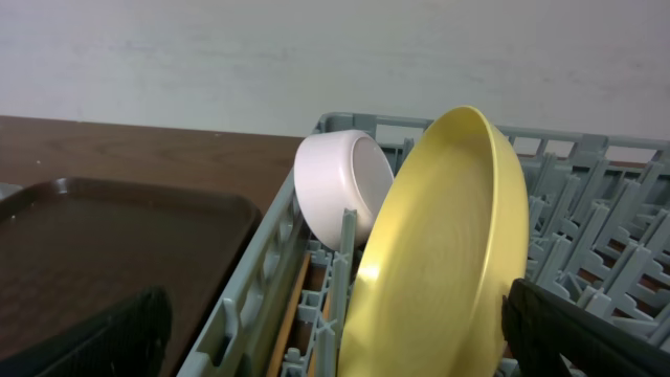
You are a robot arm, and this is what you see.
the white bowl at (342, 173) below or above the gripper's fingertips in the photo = above
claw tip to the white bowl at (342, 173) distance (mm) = 191
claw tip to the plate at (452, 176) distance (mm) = 150
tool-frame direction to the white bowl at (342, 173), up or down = down
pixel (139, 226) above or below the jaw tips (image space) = above
